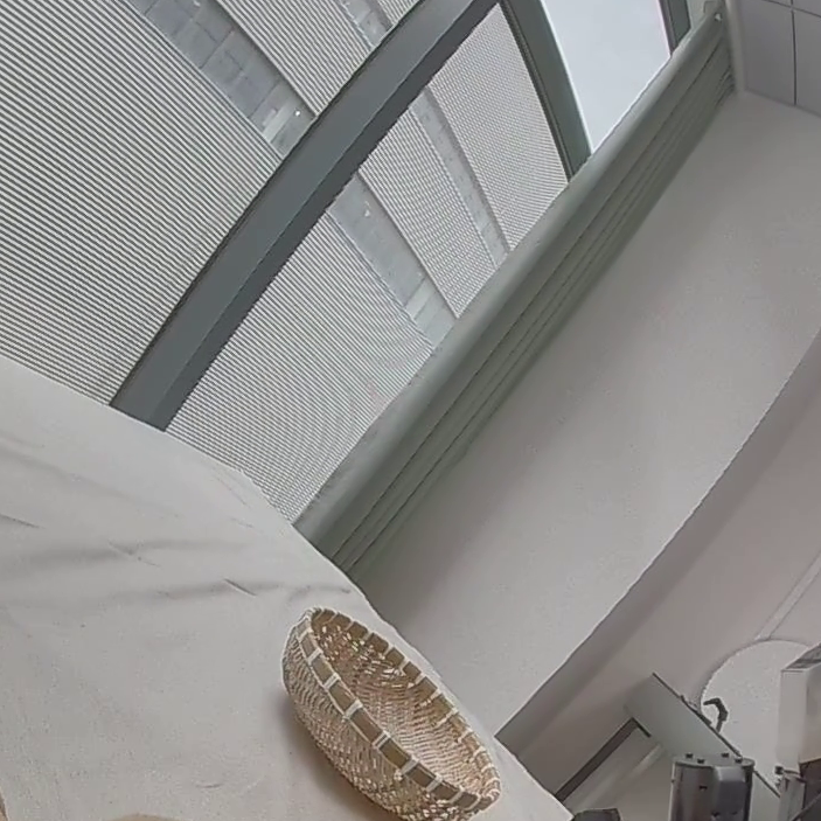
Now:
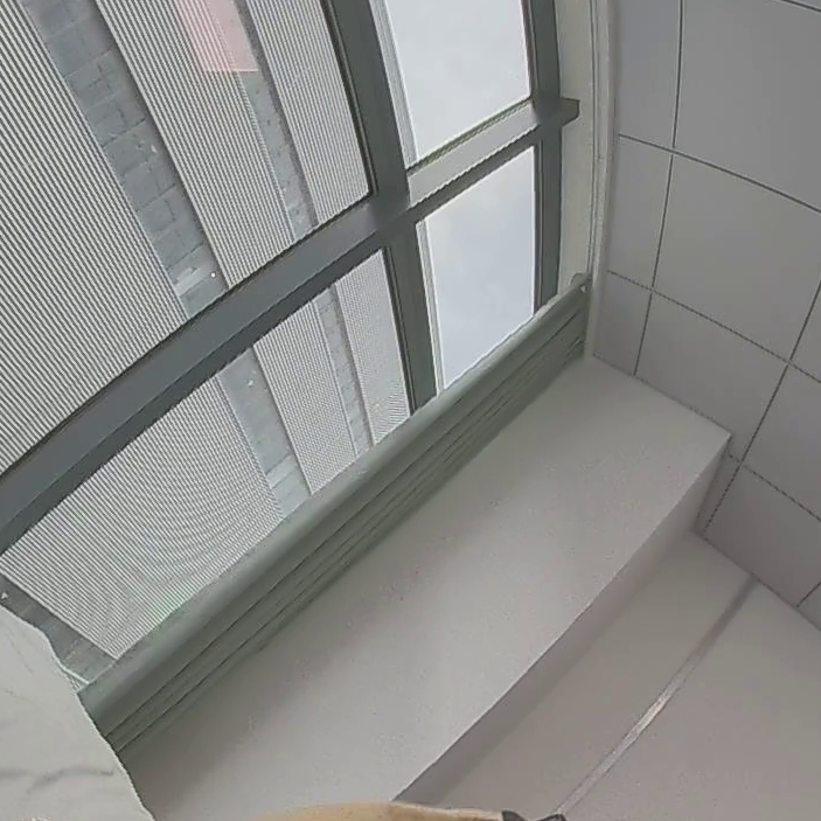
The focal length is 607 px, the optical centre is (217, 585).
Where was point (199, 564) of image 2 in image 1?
[385, 375]
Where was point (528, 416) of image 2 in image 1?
[693, 164]
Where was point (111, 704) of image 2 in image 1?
[326, 531]
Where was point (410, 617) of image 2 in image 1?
[614, 397]
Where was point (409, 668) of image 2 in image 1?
[623, 451]
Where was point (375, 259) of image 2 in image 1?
[489, 22]
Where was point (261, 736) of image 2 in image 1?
[478, 547]
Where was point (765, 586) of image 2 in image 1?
out of view
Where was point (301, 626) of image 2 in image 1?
[500, 426]
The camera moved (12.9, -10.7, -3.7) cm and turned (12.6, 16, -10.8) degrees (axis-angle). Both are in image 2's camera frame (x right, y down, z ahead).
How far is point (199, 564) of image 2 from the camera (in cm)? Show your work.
Match in image 1: (385, 375)
Lens distortion: too large to triangulate
Depth by eye ≈ 202.4 cm
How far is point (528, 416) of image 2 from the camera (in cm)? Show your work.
Match in image 1: (693, 164)
Lens distortion: too large to triangulate
Depth by eye ≈ 243.7 cm
